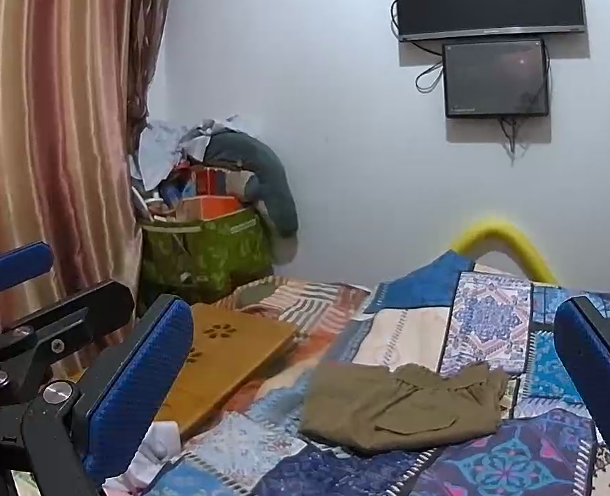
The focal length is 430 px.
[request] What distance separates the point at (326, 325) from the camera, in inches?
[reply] About 46.4 inches.
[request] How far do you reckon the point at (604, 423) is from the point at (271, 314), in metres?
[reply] About 1.140 metres.
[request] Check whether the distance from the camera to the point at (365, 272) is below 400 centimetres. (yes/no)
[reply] Yes.
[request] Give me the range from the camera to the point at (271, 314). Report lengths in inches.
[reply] About 47.1 inches.
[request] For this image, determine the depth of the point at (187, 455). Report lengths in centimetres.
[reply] About 55.5 centimetres.
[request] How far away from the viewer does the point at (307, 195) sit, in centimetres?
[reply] About 195.4 centimetres.
